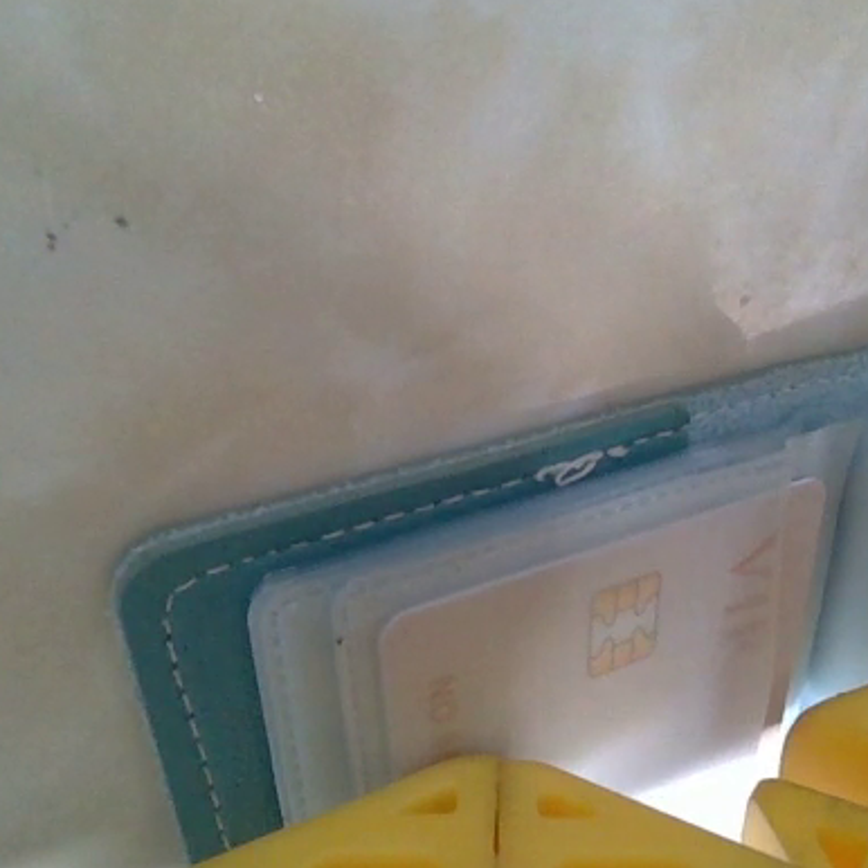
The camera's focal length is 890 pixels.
<question>Should you shift left or right to be lined up with the white credit card at x=619, y=664?</question>
<answer>right</answer>
<question>is the wallet at x=612, y=594 more right than the gripper fingers
Answer yes or no.</question>
<answer>yes</answer>
<question>Hey, is the card holder at x=187, y=583 within 0.76 in of your fingertips right now? Answer yes or no.</question>
<answer>no</answer>
